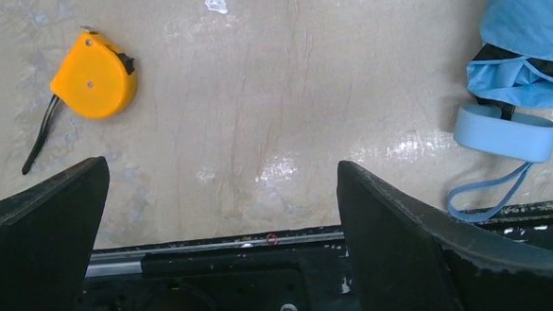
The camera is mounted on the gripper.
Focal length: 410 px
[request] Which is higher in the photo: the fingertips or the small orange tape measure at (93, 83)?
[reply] the small orange tape measure at (93, 83)
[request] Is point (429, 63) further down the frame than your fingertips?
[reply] no
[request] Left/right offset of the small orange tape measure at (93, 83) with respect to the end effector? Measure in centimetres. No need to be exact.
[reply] 10 left
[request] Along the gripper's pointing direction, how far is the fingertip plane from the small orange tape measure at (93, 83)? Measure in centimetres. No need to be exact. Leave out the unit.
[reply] 13
